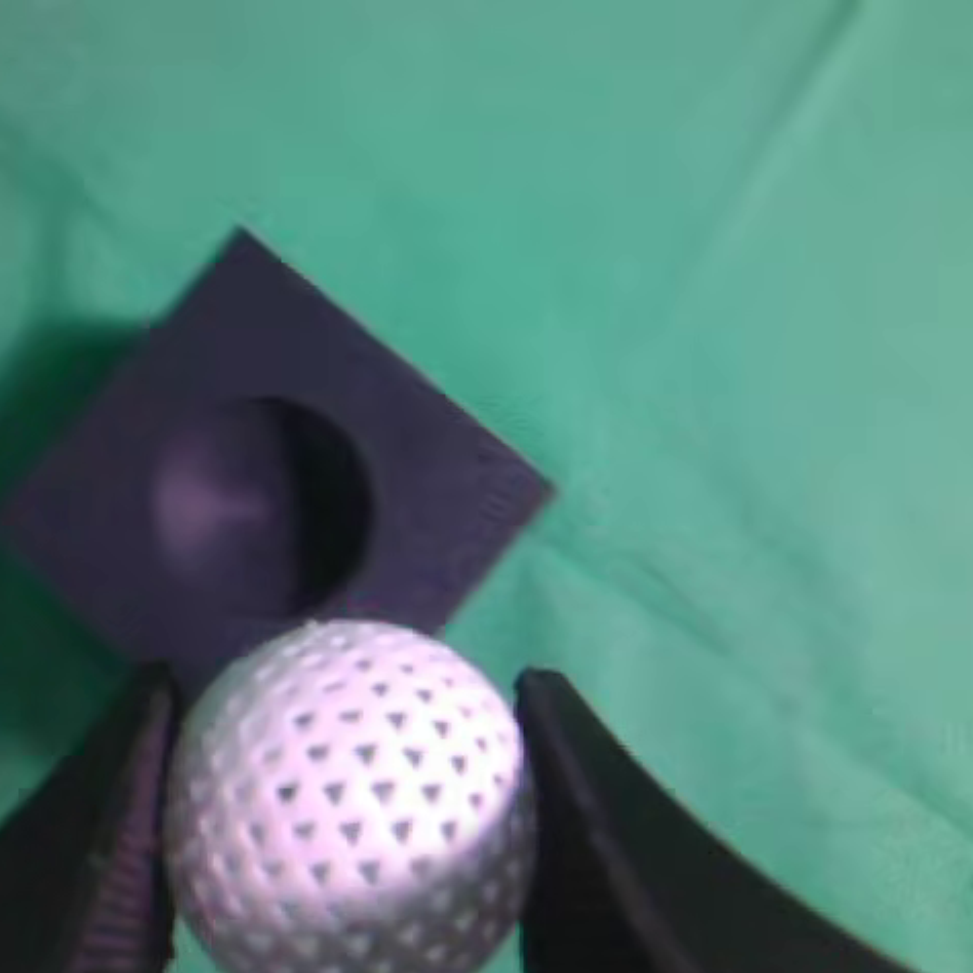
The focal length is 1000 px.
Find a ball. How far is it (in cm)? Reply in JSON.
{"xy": [349, 801], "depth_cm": 9.6}
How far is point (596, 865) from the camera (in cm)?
8.0
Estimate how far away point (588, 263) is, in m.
0.287
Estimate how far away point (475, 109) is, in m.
0.297
